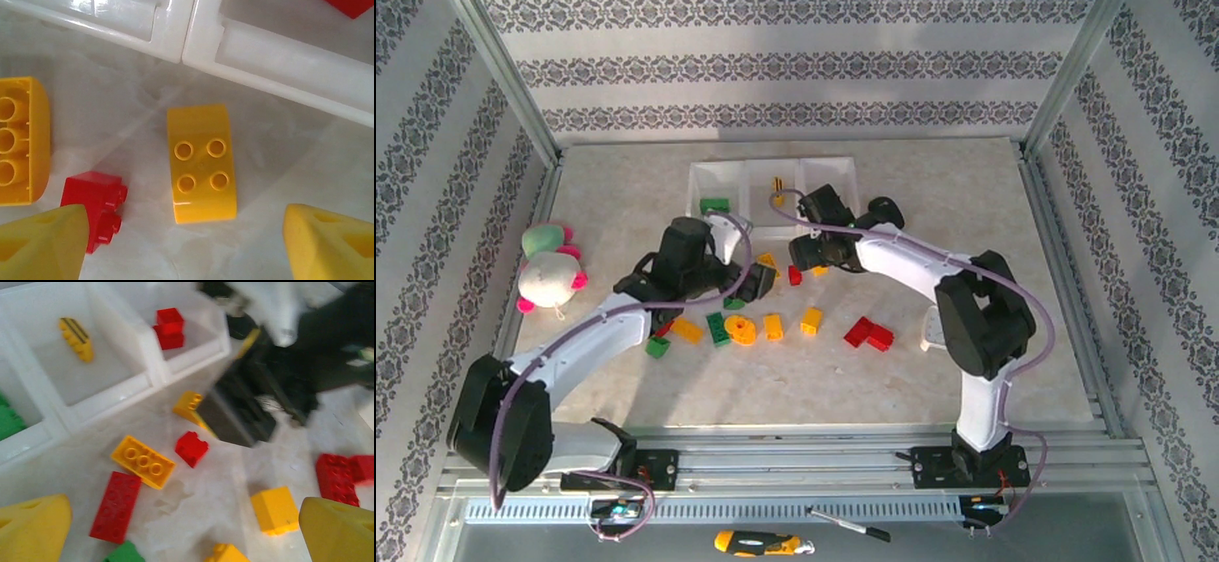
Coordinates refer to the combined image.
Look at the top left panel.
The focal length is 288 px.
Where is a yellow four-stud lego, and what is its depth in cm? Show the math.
Position in the image: (200, 163)
Opposite edges: (196, 105), (207, 221)
Apparent size = sqrt((207 - 196)^2 + (221 - 105)^2) = 117 px
True size: about 6.0 cm
Depth = focal length * true size / apparent size = 288 * 6.0 / 117 = 14.8 cm
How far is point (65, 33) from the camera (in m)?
0.17
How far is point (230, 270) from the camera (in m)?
0.15
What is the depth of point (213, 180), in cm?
13.9
